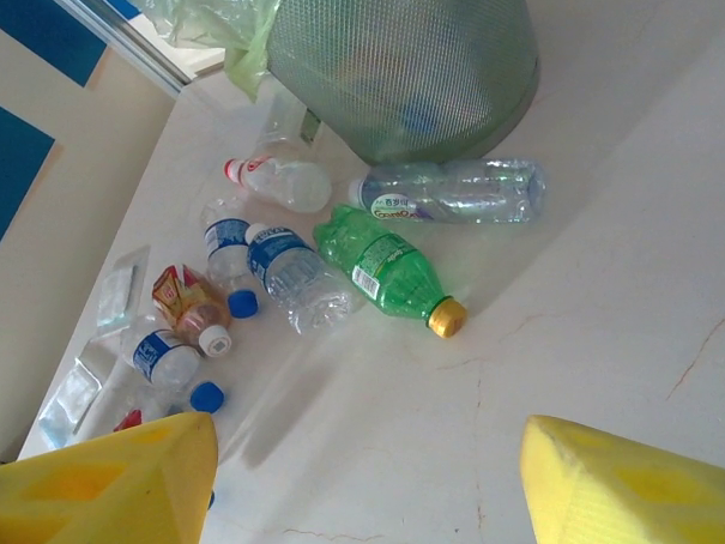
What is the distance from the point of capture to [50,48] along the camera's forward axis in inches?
29.79

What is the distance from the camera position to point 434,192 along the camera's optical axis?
40.2cm

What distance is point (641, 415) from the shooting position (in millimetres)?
297

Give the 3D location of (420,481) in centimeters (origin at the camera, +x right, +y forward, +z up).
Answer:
(4.3, 35.4, -15.8)

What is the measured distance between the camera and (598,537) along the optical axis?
0.214ft

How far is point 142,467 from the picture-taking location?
69mm

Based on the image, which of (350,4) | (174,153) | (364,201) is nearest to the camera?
(350,4)

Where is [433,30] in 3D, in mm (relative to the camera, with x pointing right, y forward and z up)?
(50, 328, 170)

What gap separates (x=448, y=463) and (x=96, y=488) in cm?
31.5

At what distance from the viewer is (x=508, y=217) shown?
1.244 feet

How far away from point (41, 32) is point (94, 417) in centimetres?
61.2

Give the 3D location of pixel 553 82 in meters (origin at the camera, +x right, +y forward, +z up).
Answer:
(0.180, 0.440, 0.179)

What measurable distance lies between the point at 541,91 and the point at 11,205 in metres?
0.759

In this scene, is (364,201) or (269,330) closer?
(364,201)

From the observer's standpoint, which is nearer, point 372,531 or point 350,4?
point 350,4

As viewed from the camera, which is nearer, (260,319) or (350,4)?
(350,4)

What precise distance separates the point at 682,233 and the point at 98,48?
36.37 inches

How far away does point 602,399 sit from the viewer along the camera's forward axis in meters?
0.312

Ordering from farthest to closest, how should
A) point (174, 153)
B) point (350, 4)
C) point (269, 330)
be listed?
point (174, 153)
point (269, 330)
point (350, 4)

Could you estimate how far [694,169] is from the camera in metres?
0.340

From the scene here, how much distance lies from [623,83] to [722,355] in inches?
9.48

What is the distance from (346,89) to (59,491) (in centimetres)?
34.7

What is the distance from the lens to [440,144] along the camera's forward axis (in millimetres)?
423
